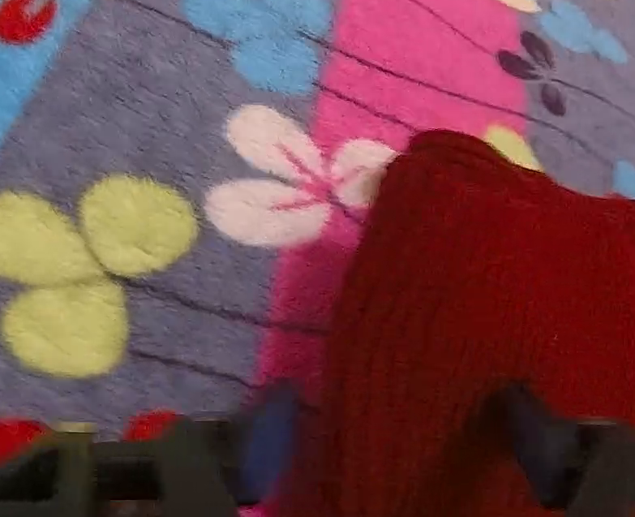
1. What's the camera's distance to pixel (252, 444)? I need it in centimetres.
9.8 centimeters
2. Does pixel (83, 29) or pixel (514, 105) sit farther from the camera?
pixel (514, 105)
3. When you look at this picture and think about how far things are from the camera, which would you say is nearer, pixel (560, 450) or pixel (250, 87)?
pixel (560, 450)
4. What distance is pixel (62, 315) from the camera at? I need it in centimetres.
15.8 centimeters
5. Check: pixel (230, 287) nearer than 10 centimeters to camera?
no
